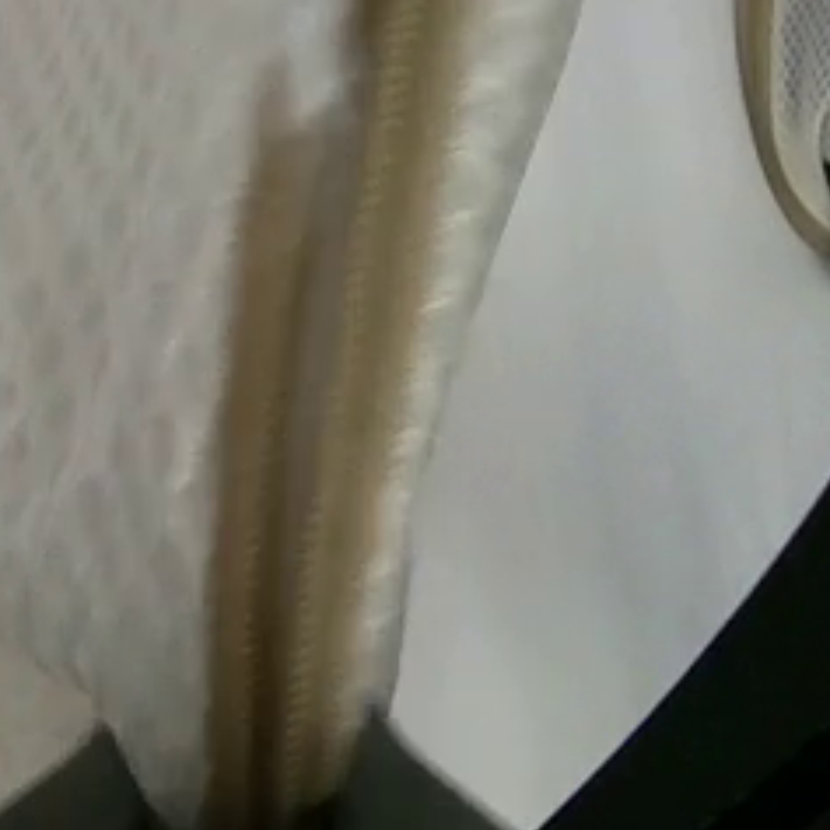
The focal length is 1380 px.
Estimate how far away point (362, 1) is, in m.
0.098
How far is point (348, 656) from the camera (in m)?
0.110
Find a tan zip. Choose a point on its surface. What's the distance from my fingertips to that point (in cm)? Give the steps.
Where the fingertips would meet: at (235, 671), depth ≈ 14.9 cm
Tan zip: at (344, 211), depth ≈ 10.1 cm
Ahead = object depth - fingertip depth = 10.1 - 14.9 = -4.8 cm
Right of the fingertips ≈ 0.9 cm
Down from the fingertips ≈ -4.0 cm
Straight-line distance = sqrt(ahead^2 + right^2 + down^2) = sqrt((-4.8)^2 + 0.9^2 + (-4.0)^2) = 6.3 cm
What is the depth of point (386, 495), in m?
0.108
